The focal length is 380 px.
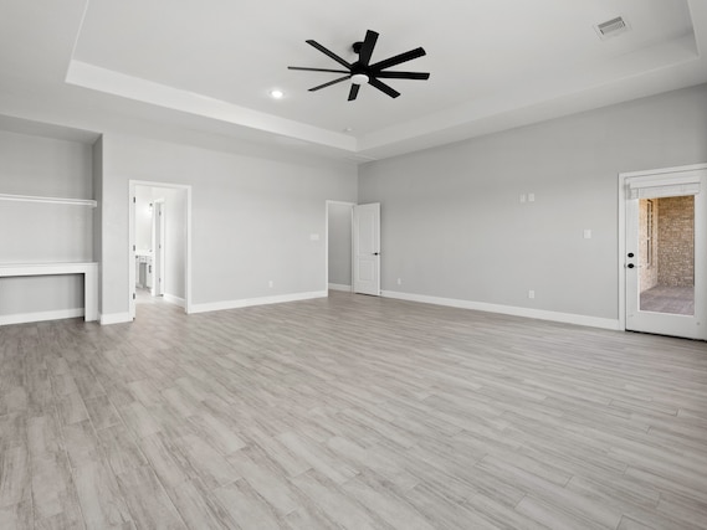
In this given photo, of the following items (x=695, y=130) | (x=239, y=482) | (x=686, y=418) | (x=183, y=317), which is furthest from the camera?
(x=183, y=317)

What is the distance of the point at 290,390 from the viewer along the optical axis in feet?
10.1

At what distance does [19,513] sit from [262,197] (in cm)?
622

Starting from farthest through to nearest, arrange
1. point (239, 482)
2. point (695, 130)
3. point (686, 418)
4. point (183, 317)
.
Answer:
1. point (183, 317)
2. point (695, 130)
3. point (686, 418)
4. point (239, 482)

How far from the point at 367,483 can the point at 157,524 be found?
920mm

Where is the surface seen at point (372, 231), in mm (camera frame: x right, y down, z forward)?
(423, -755, 8639)

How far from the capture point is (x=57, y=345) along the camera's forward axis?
14.4ft

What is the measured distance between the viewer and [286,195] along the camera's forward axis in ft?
25.5

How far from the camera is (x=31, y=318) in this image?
573 cm

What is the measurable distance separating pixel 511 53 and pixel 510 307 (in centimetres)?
376

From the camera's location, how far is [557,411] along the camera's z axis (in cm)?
266

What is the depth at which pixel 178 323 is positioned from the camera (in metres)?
5.67

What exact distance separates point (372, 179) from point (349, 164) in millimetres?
635

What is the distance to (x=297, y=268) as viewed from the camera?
7.98 metres

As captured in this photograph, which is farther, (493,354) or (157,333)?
(157,333)

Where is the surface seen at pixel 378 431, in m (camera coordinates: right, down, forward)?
(0.16, 1.04, 2.38)

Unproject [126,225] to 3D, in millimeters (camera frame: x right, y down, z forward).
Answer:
(-3416, -596, 5772)

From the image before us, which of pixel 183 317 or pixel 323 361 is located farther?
pixel 183 317

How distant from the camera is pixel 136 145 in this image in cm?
583

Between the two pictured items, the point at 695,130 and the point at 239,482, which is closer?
the point at 239,482

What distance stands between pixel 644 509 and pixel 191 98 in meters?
6.11

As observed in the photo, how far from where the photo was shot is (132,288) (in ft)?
19.3

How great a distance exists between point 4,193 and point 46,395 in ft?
13.5
